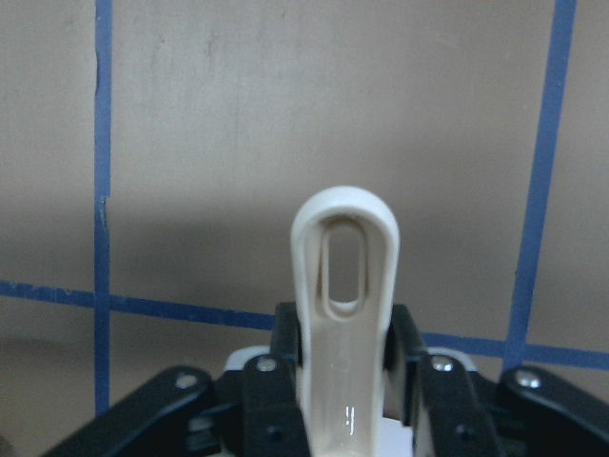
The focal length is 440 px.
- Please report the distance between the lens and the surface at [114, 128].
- 25.9 cm or so.
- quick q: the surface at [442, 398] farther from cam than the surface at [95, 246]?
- No
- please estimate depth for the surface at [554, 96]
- Approximately 22.3 cm.
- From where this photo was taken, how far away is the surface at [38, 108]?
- Approximately 26.5 cm.
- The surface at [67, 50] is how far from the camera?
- 25.7 cm, roughly.
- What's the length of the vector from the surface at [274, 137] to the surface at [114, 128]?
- They're about 9.7 cm apart.
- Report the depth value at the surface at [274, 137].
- Maybe 24.3 cm.
